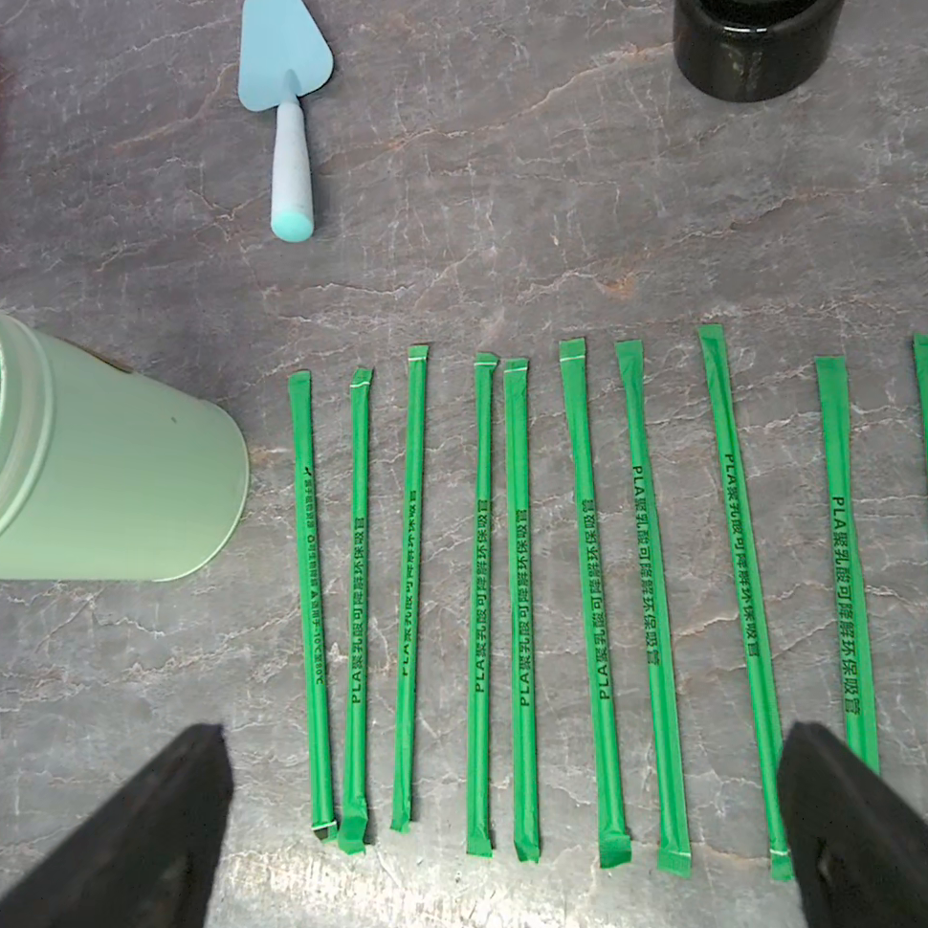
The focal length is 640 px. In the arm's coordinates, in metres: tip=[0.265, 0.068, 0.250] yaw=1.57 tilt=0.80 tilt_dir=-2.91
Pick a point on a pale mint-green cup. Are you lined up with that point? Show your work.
Pale mint-green cup: at (112, 488)
Going straight down, the gripper lands at: (607, 668)
Gap right in the image ≈ -0.223 m
Gap up in the image ≈ 0.073 m
Image right, in the arm's axes = (cos(yaw), sin(yaw)) = (cos(1.57), sin(1.57)) = (0.001, 1.000)
Image up, in the arm's axes = (-sin(yaw), cos(yaw)) = (-1.000, 0.001)
Move = gap right * image right + gap up * image up = -0.223 * (0.001, 1.000) + 0.073 * (-1.000, 0.001) = (-0.073, -0.223) m
New position = tip + move = (0.265, 0.068) + (-0.073, -0.223) = (0.192, -0.155) m
Distance to move = sqrt((-0.073)^2 + (-0.223)^2) = 0.235 m
Lined up (within 0.02 m)? 0.235 >= 0.02, so no
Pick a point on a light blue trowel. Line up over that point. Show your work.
Light blue trowel: at (285, 113)
Going straight down, the gripper lands at: (607, 668)
Gap right in the image ≈ -0.203 m
Gap up in the image ≈ 0.326 m
Image right, in the arm's axes = (cos(yaw), sin(yaw)) = (cos(1.57), sin(1.57)) = (0.001, 1.000)
Image up, in the arm's axes = (-sin(yaw), cos(yaw)) = (-1.000, 0.001)
Move = gap right * image right + gap up * image up = -0.203 * (0.001, 1.000) + 0.326 * (-1.000, 0.001) = (-0.326, -0.203) m
New position = tip + move = (0.265, 0.068) + (-0.326, -0.203) = (-0.061, -0.135) m
Distance to move = sqrt((-0.326)^2 + (-0.203)^2) = 0.384 m
Lined up before moving (within 0.02 m)? 0.384 >= 0.02, so no
